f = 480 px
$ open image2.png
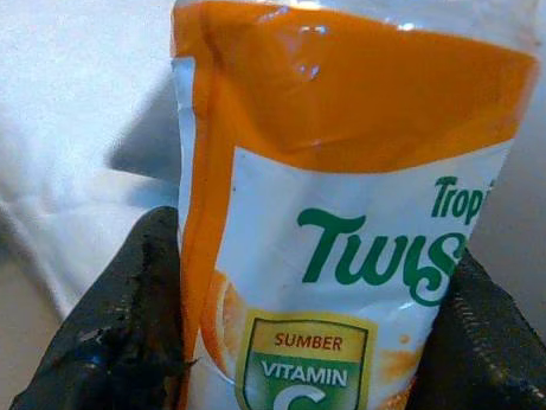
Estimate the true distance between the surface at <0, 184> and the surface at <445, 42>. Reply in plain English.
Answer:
Roughly 57.4cm in a straight line.
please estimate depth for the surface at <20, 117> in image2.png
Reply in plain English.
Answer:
Approximately 53.6cm.
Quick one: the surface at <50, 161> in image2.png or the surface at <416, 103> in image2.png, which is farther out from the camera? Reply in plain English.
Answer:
The surface at <50, 161> in image2.png sits farther back.
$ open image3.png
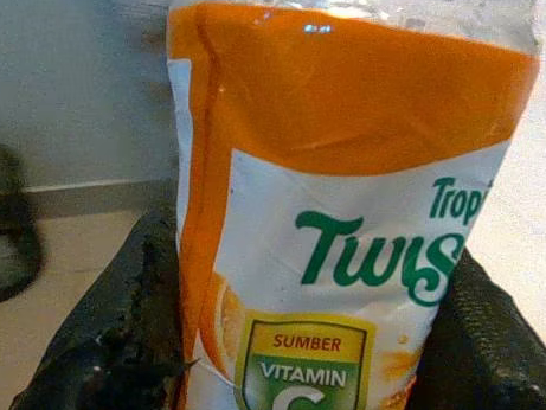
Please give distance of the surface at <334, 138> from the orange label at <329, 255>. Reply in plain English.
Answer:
1.4cm or so.
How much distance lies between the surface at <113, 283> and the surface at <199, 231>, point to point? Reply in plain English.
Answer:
~1.5cm
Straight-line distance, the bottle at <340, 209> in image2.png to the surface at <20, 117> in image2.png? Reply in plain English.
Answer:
About 57.2cm apart.
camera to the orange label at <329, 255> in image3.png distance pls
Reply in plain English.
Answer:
5.9cm.
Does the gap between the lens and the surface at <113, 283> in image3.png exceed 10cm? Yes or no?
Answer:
no
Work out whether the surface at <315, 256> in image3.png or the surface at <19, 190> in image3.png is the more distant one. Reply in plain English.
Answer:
The surface at <19, 190> in image3.png.
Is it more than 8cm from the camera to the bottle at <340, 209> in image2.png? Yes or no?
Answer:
no
